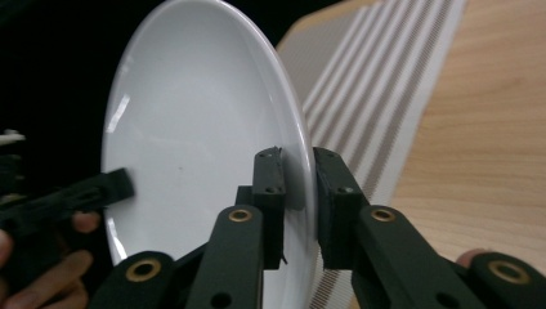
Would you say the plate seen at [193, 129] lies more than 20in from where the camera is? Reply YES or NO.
NO.
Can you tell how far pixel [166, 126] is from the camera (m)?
Roughly 0.184m.
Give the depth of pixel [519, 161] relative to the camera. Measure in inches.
Roughly 6.7in.
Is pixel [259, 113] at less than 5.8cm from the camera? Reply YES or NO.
NO.
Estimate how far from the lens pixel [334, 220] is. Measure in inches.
Roughly 2.8in.
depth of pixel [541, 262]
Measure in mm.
Roughly 138mm.
